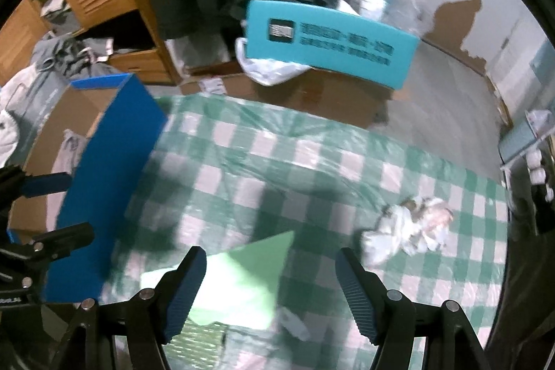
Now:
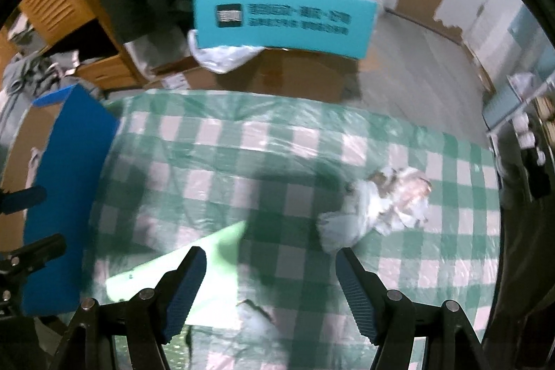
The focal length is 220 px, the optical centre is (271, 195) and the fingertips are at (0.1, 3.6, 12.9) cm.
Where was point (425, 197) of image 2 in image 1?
[447, 225]
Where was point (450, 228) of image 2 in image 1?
[463, 254]
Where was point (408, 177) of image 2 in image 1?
[435, 206]
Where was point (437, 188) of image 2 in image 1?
[456, 218]
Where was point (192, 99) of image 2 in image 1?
[247, 110]
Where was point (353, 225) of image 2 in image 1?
[389, 244]
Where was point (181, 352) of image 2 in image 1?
[215, 350]
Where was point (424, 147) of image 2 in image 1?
[449, 180]
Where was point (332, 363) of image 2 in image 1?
[353, 367]
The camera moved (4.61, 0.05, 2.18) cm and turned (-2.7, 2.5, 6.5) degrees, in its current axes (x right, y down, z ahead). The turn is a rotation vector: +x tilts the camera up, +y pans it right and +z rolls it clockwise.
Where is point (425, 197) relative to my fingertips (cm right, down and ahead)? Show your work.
In image 1: (447, 225)
Lens distortion: too large to triangulate
Depth by eye ~ 19.8 cm
Right of the camera ~ 17.0 cm
Down from the camera ~ 0.3 cm
From the fingertips = (right, down, depth) - fingertips = (17.0, 0.3, 19.8) - (0.1, 3.6, 12.9) = (16.9, -3.3, 6.9) cm
Between the fingers? no
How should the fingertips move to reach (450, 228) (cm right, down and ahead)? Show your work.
In image 1: (463, 254)
Lens distortion: too large to triangulate
Depth by eye ~ 21.3 cm
Right of the camera ~ 23.4 cm
Down from the camera ~ 4.4 cm
From the fingertips = (right, down, depth) - fingertips = (23.4, 4.4, 21.3) - (0.1, 3.6, 12.9) = (23.3, 0.8, 8.4) cm
Between the fingers? no
